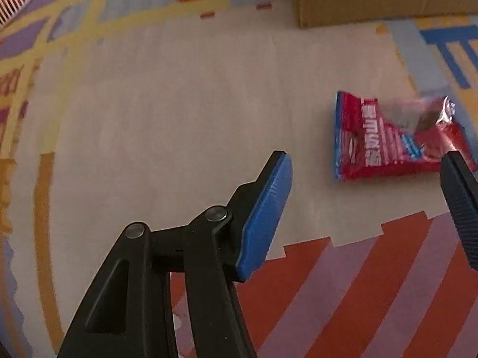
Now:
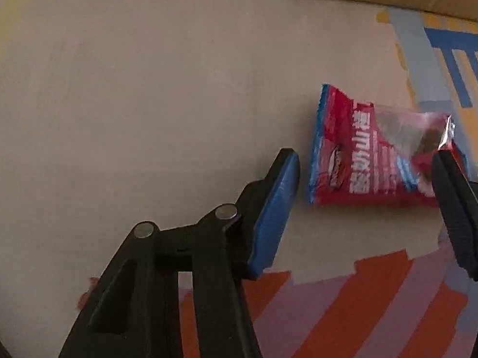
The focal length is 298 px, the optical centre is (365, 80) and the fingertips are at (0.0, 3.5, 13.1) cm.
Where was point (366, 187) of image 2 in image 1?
[379, 160]
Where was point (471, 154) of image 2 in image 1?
[472, 126]
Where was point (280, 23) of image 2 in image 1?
[297, 53]
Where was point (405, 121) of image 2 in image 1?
[407, 108]
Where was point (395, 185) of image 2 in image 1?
[402, 155]
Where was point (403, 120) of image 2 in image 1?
[406, 107]
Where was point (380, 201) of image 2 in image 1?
[394, 169]
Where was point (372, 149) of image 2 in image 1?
[380, 131]
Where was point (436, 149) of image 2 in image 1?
[435, 127]
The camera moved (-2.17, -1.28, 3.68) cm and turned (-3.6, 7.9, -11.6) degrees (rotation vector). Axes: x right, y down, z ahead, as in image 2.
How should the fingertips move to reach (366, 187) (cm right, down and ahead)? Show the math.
In image 1: (379, 160)
Lens distortion: small
Corrected for the turn = (379, 160) rotated by (3.6, -7.9, 11.6) degrees = (324, 138)
Parallax in y = 138 - 187 = -49 px
Pixels from centre = 138 - 80 = 58 px
Depth = (focal length × move down - pixels from centre × move ahead) / parallax = (298 × (-1.28) - 58 × 3.68) / (-49) = (-381.44 - 213.44) / (-49) = -594.88 / (-49) = 12.1 cm
Right of the camera ≈ 0.0 cm
Down from the camera ≈ 4.6 cm
From the fingertips = (right, down, depth) - fingertips = (0.0, 4.6, 12.1) - (0.0, 3.5, 13.1) = (0.0, 1.1, -1.0) cm
Would closing now pinch that exact spot? yes
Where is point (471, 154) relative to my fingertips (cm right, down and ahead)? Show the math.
In image 1: (472, 126)
Lens distortion: small
Corrected for the turn = (472, 126) rotated by (3.6, -7.9, 11.6) degrees = (418, 121)
Parallax in x = 418 - 471 = -53 px
Pixels from centre = 418 - 365 = 53 px
Depth = (focal length × move right - pixels from centre × move ahead) / parallax = (298 × (-2.17) - 53 × 3.68) / (-53) = (-646.66 - 195.04) / (-53) = -841.7 / (-53) = 15.9 cm
Right of the camera ≈ 6.1 cm
Down from the camera ≈ 4.2 cm
From the fingertips = (right, down, depth) - fingertips = (6.1, 4.2, 15.9) - (0.0, 3.5, 13.1) = (6.1, 0.7, 2.8) cm
Would closing now pinch that exact spot? no
